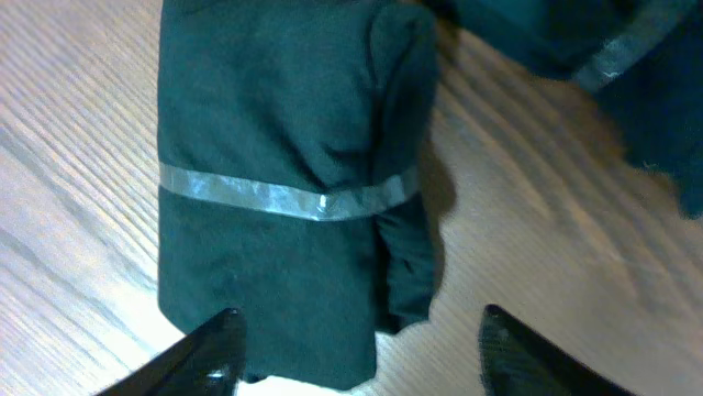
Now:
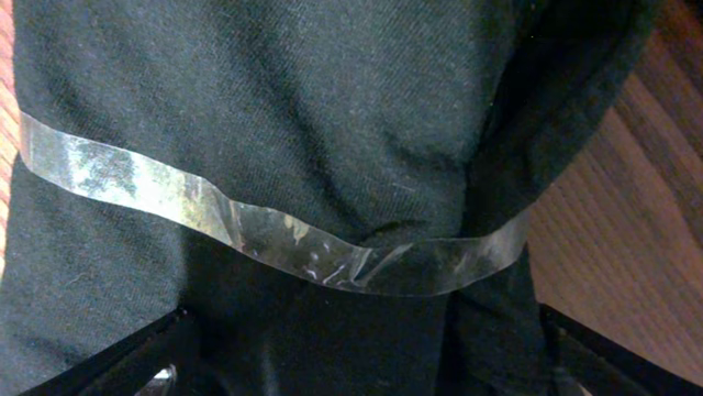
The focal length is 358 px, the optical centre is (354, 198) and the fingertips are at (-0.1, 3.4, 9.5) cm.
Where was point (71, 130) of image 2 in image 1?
[191, 169]
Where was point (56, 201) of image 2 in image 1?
[184, 204]
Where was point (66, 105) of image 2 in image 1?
[188, 158]
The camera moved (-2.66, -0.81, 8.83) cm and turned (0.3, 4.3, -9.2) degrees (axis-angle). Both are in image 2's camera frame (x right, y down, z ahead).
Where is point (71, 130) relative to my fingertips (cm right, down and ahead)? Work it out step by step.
Match in image 1: (191, 169)
Lens distortion: small
With the camera's turn undone = (191, 169) rotated by (-0.3, -4.3, 9.2) degrees = (165, 141)
Disparity in x = 165 - 71 = 94 px
Pixels from centre = 165 - 354 = -189 px
Depth = (focal length * move right - pixels from centre * move ahead) / disparity = (358 * (-2.66) - (-189) * 8.83) / 94 = (-952.28 - (-1668.87)) / 94 = 716.59 / 94 = 7.6 cm
Right of the camera = (x - centre x) * depth / focal length = (71 - 354) * 7.6 / 358 = -6.0 cm
Down from the camera = (y - centre y) * depth / focal length = (130 - 198) * 7.6 / 358 = -1.4 cm
From the fingertips = (right, down, depth) - fingertips = (-6.0, -1.4, 7.6) - (-0.1, 3.4, 9.5) = (-5.9, -4.8, -1.9) cm
Between the fingers? no
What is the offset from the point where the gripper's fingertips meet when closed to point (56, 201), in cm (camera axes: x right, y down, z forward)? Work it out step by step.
Match in image 1: (184, 204)
Lens distortion: small
With the camera's turn undone = (184, 204) rotated by (-0.3, -4.3, 9.2) degrees = (151, 176)
Disparity in x = 151 - 56 = 95 px
Pixels from centre = 151 - 354 = -203 px
Depth = (focal length * move right - pixels from centre * move ahead) / disparity = (358 * (-2.66) - (-203) * 8.83) / 95 = (-952.28 - (-1792.49)) / 95 = 840.21 / 95 = 8.8 cm
Right of the camera = (x - centre x) * depth / focal length = (56 - 354) * 8.8 / 358 = -7.3 cm
Down from the camera = (y - centre y) * depth / focal length = (201 - 198) * 8.8 / 358 = 0.1 cm
From the fingertips = (right, down, depth) - fingertips = (-7.3, 0.1, 8.8) - (-0.1, 3.4, 9.5) = (-7.2, -3.3, -0.7) cm
Between the fingers? no
